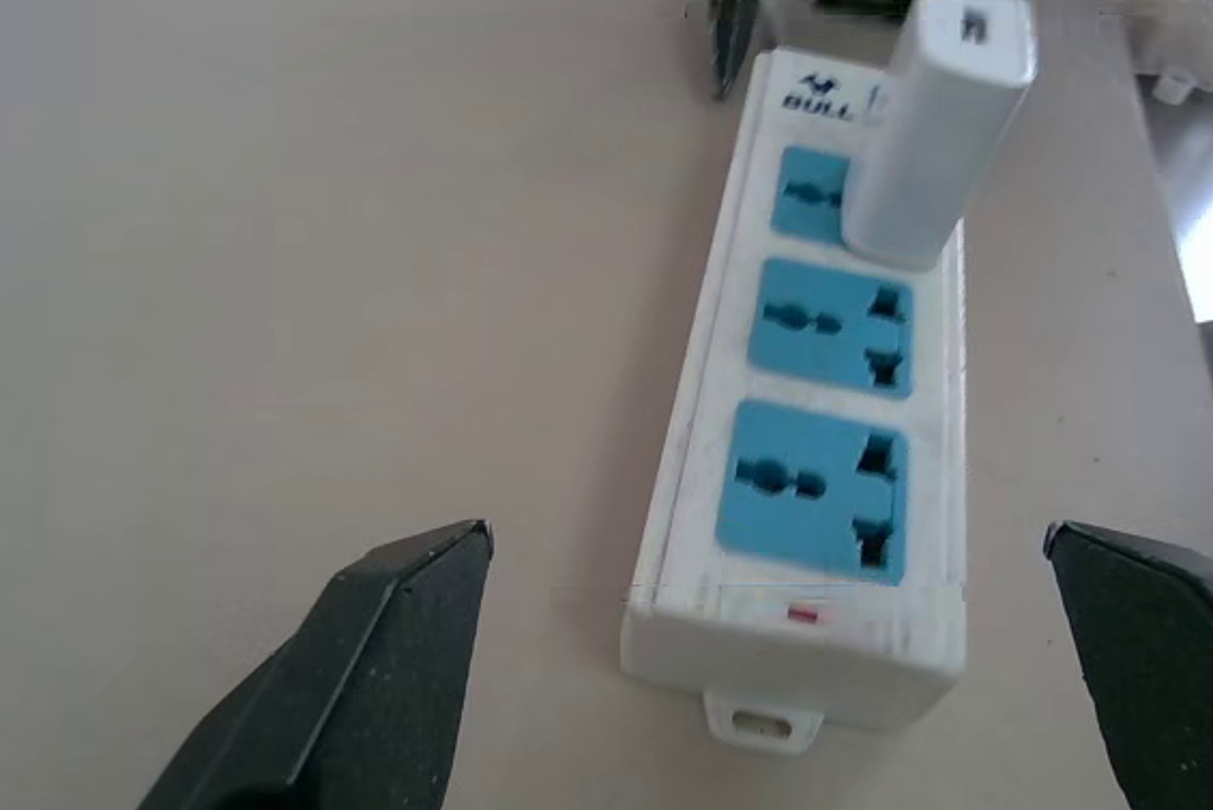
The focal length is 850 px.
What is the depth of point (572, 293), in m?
0.21
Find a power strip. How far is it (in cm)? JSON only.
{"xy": [799, 574], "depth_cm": 13.8}
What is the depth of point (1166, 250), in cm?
25.1
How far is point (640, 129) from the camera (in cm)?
25.3
